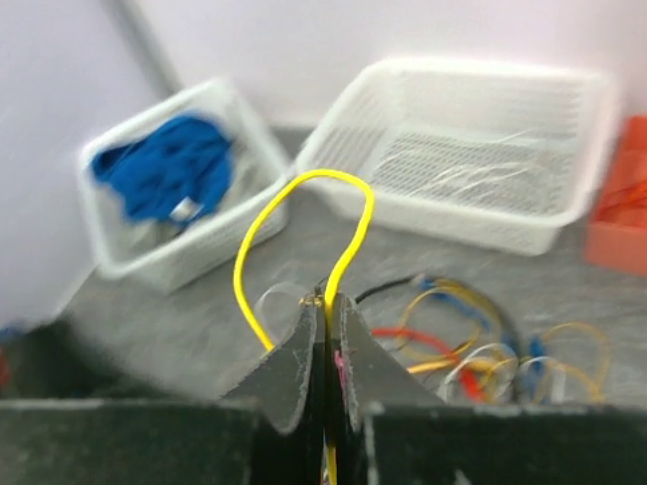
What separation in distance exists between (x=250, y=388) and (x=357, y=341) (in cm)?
2.9

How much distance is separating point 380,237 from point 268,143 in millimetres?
199

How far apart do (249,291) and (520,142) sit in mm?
424

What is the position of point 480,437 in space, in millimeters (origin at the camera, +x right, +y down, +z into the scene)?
(10, 12, 32)

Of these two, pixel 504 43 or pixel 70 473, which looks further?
pixel 504 43

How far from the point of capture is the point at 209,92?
87.0 centimetres

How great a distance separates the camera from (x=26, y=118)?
2.499ft

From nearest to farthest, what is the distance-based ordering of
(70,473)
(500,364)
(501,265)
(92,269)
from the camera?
(70,473)
(500,364)
(501,265)
(92,269)

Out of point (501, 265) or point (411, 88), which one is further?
point (411, 88)

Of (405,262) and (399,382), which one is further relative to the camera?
(405,262)

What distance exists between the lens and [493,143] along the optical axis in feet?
2.401

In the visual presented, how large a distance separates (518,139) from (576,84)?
0.107 metres

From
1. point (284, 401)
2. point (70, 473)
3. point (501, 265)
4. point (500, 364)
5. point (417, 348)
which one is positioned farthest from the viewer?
point (501, 265)

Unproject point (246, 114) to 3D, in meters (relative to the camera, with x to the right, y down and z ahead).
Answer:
(-0.114, -0.192, 0.780)

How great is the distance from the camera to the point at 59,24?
2.577 ft

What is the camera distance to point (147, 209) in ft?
2.271

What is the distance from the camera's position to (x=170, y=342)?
67.2 cm

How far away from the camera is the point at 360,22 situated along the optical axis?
737mm

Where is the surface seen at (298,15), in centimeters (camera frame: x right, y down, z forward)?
(-3.6, -33.6, 76.6)

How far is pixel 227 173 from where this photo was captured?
72.7 centimetres

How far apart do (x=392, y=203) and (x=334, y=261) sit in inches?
5.15

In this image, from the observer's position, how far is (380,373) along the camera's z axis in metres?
0.089

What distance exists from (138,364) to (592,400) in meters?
0.519
